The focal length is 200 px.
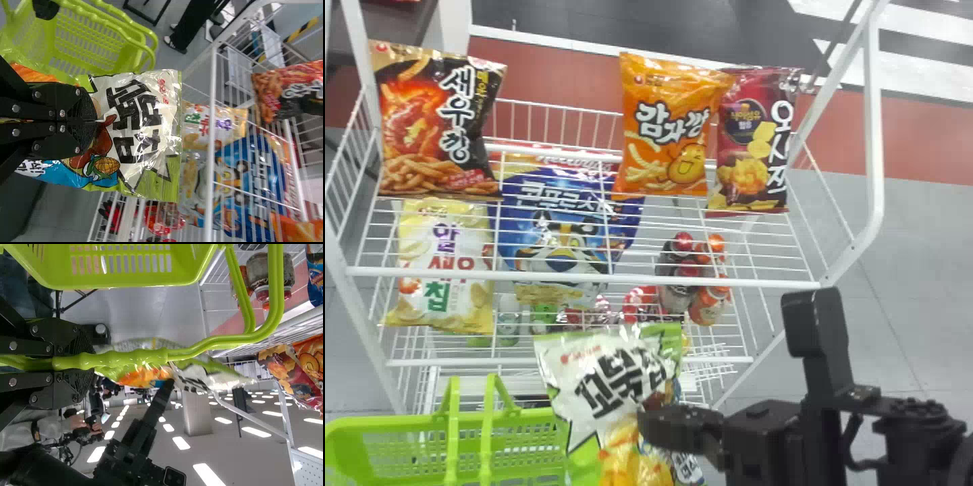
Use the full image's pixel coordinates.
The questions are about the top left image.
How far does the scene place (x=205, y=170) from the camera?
1.805 feet

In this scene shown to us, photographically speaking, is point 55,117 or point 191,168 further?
point 191,168

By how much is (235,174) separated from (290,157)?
13.4 cm

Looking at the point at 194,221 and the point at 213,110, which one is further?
the point at 194,221

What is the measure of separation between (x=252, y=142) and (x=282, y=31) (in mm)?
2014

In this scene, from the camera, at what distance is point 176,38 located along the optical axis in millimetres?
1777

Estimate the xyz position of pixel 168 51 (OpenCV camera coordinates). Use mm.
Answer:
(41, -624, 1799)

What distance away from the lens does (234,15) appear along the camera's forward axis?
2721 millimetres

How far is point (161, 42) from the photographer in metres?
1.798

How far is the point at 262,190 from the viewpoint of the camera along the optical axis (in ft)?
1.474

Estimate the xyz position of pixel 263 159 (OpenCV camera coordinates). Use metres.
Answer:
(0.245, 0.097, 0.486)

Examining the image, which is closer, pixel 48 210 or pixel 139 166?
pixel 139 166

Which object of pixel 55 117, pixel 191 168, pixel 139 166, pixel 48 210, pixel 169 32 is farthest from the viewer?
pixel 169 32

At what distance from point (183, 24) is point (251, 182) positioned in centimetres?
152.8

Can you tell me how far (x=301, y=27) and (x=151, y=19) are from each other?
1380 mm

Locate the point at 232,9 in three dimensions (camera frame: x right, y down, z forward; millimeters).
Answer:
(969, -1555, 2763)

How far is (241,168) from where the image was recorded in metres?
0.499

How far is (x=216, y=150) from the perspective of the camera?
2.043ft

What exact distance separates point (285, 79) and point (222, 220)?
349mm

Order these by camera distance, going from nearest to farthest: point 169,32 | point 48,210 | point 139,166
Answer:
point 139,166, point 48,210, point 169,32

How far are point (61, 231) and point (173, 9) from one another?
6.950ft

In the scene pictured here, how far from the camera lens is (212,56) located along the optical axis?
479 mm

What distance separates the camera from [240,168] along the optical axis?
501 mm
